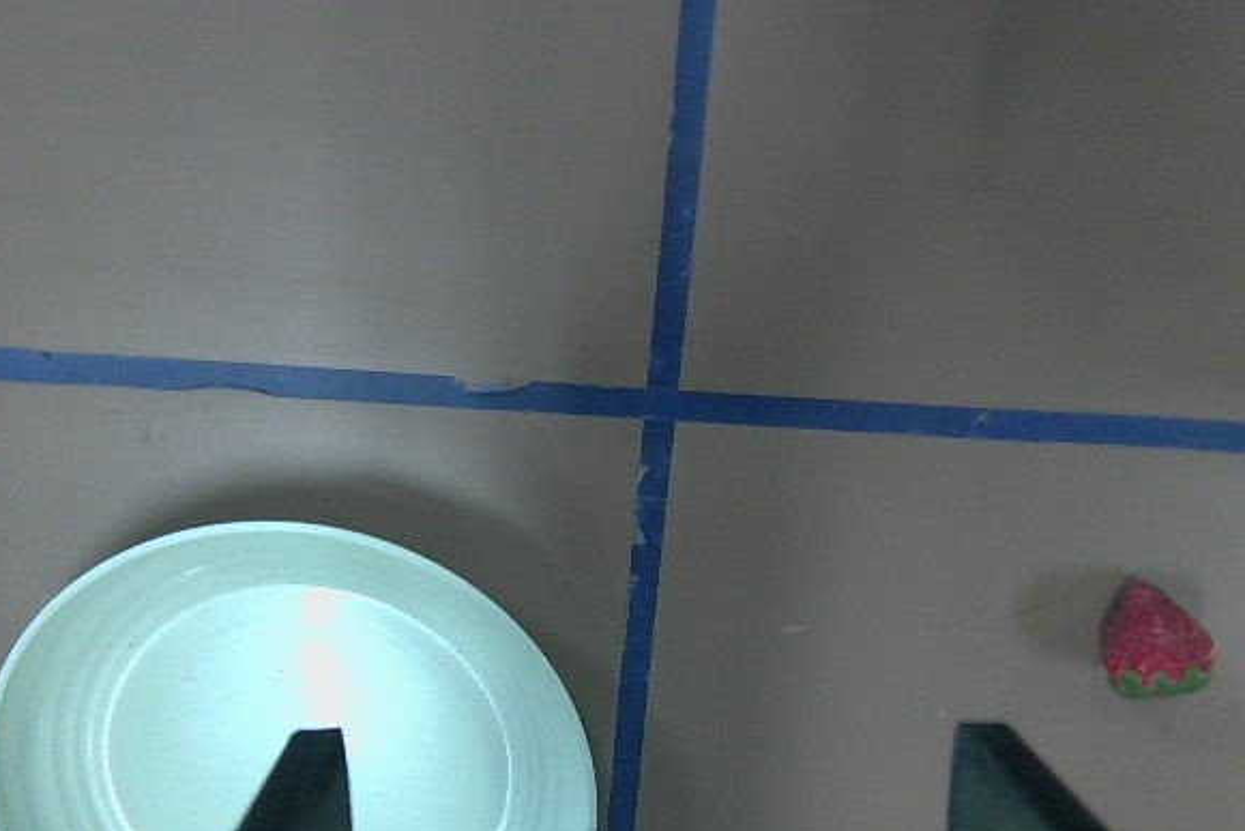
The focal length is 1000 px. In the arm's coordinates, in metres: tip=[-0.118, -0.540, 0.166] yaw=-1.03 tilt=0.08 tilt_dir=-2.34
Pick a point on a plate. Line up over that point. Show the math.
Plate: at (151, 696)
Where the gripper would land: (611, 490)
Error right in the picture ≈ -0.152 m
Error up in the picture ≈ -0.065 m
Picture right, in the arm's axes = (cos(yaw), sin(yaw)) = (cos(-1.03), sin(-1.03)) = (0.515, -0.857)
Picture up, in the arm's axes = (-sin(yaw), cos(yaw)) = (0.857, 0.515)
Move = error right × picture right + error up × picture up = -0.152 × (0.515, -0.857) + (-0.065) × (0.857, 0.515) = (-0.134, 0.097) m
New position = tip + move = (-0.118, -0.540) + (-0.134, 0.097) = (-0.252, -0.443) m
Distance to move = √((-0.134)² + 0.097²) = 0.165 m
Lined up already (within 0.02 m)? 0.165 ≥ 0.02, so no
